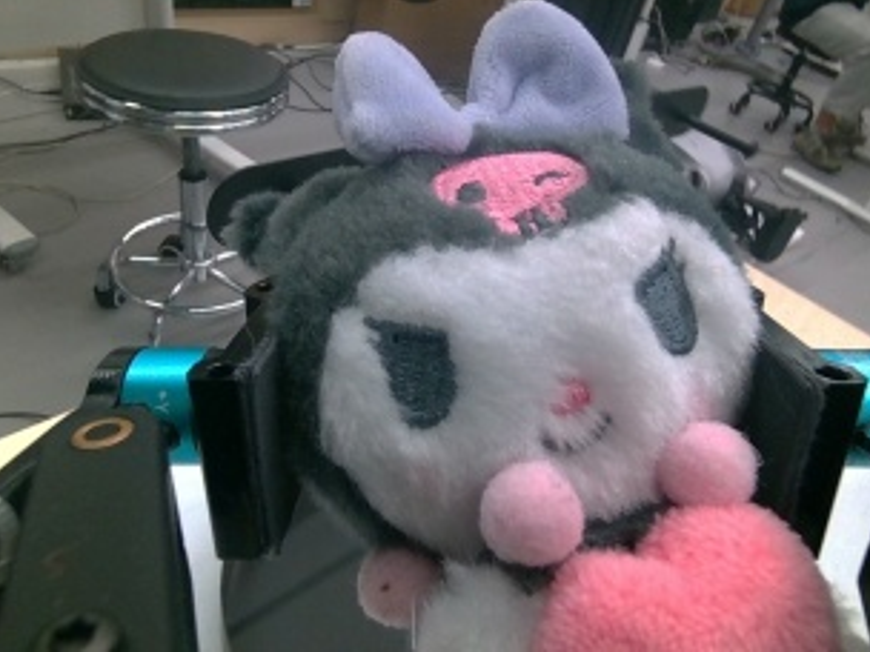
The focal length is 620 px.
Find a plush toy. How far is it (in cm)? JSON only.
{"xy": [519, 321], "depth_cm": 7.5}
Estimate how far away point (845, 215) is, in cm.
243.1
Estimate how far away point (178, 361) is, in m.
0.09
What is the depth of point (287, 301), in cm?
8.6
